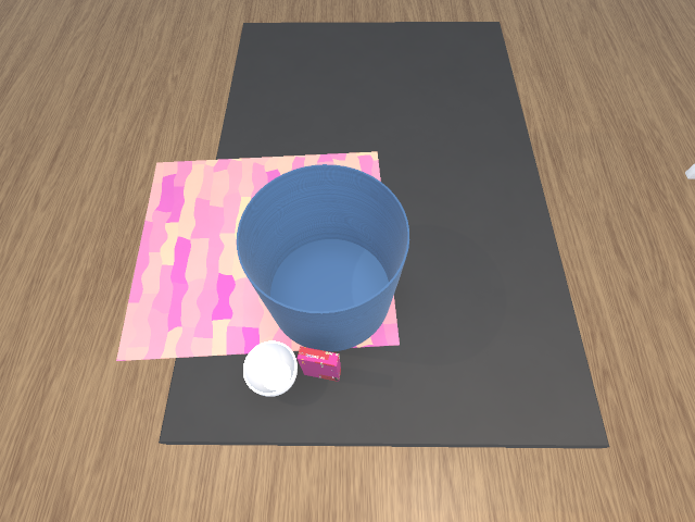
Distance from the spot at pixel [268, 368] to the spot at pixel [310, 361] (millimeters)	101
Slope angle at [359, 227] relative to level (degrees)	88
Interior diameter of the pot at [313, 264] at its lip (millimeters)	186
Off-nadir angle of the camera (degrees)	28
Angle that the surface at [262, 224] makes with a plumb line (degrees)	2
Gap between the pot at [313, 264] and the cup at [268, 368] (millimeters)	15
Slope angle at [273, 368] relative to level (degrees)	1
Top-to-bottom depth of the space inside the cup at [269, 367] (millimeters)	43
